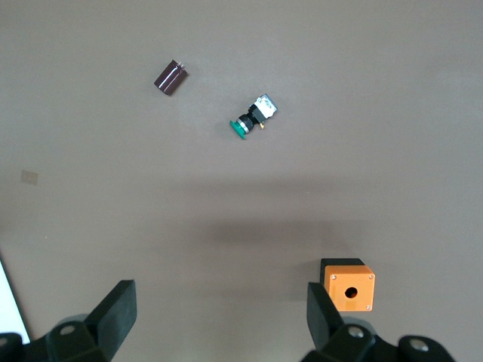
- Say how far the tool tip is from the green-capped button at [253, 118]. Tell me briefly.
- About 0.368 metres straight-line.
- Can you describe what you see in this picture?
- Two black gripper fingers reach over a plain grey surface holding a dark maroon cylinder, a green-capped push button with a white part, and an orange and black box with a hole.
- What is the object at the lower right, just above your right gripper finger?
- It is an orange and black box with a round dark hole in its face.
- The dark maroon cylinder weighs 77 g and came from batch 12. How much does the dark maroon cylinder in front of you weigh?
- 77 g
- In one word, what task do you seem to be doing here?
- Assembly
